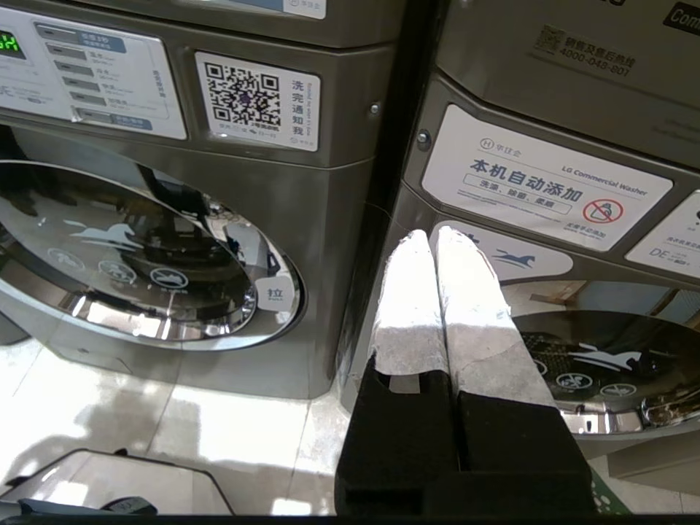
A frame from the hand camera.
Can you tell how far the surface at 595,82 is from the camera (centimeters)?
30.1 centimeters
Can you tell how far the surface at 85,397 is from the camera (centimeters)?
115.7 centimeters
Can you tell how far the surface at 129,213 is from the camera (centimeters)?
61.3 centimeters
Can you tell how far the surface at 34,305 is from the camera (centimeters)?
83.8 centimeters
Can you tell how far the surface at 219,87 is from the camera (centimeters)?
40.4 centimeters
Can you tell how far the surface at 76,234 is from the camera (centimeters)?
67.0 centimeters
